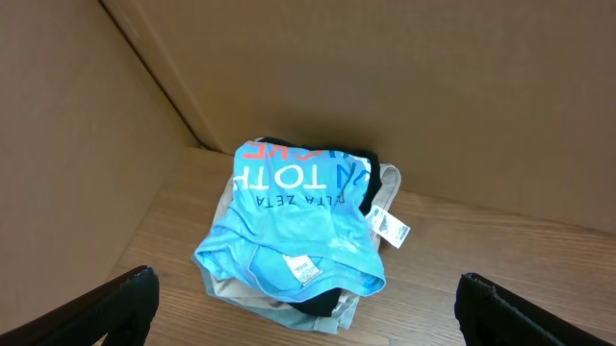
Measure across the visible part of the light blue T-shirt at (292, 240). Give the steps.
Real size ≈ 20.0 cm
Opposite edges: (285, 301), (303, 149)
Size in the image = √((303 − 285)² + (301 − 149)²) = 153 px
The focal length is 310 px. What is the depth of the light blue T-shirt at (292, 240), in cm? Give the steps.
Depth = focal length × real size ÷ size in the image = 310 × 20.0 ÷ 153 = 40.5 cm
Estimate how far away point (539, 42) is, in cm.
27.3
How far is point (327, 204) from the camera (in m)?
0.420
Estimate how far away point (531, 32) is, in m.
0.267
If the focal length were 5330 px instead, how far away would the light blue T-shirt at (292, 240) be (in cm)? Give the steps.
Depth = focal length × real size ÷ size in the image = 5330 × 20.0 ÷ 153 = 696.7 cm
